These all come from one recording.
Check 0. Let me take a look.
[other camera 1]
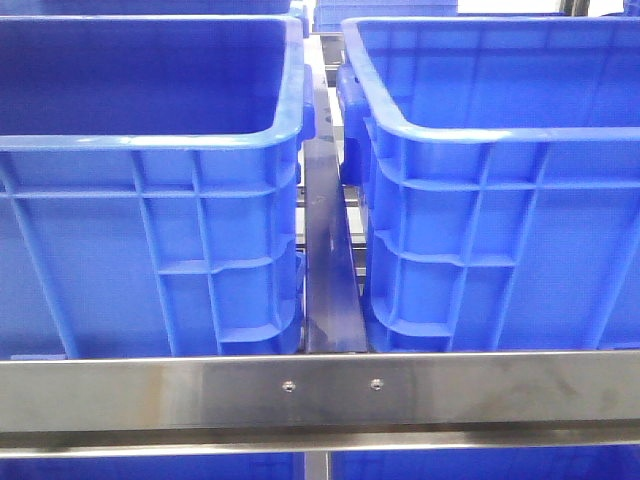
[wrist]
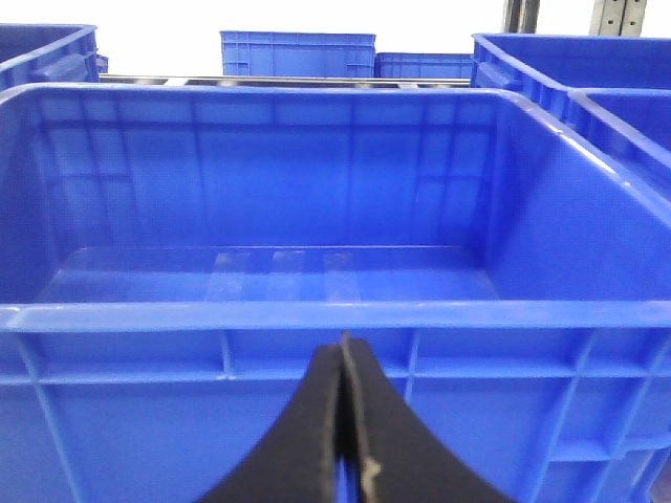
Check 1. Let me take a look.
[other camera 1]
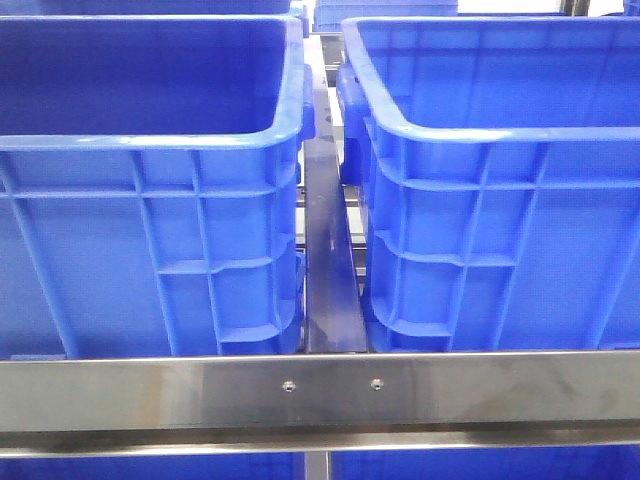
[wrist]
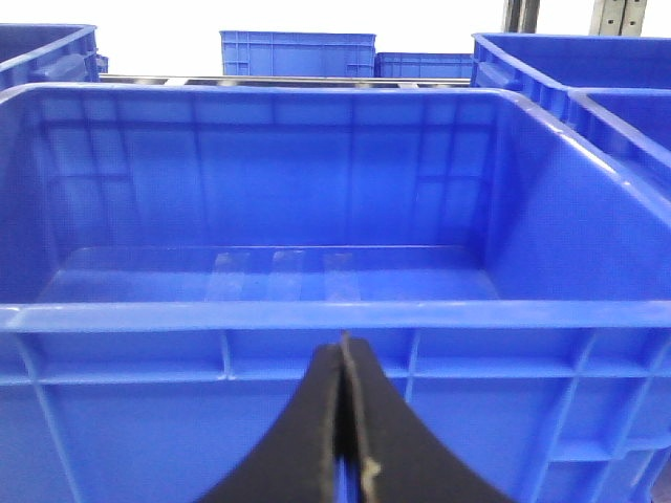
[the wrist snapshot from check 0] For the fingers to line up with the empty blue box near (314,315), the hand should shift 0.9 centimeters to the left.
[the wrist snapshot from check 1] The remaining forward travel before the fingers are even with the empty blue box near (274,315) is 5.4 centimeters.
